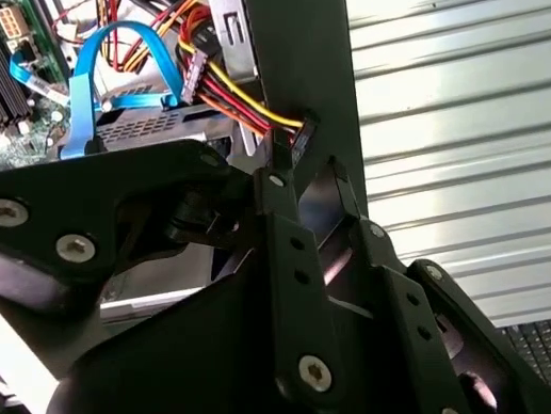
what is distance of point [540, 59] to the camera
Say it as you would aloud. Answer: thirty-four centimetres
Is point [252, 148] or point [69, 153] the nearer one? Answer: point [69, 153]
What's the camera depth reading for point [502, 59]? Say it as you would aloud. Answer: thirty-three centimetres
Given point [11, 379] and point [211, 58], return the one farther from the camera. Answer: point [211, 58]
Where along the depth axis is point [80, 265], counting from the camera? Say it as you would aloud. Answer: seven centimetres
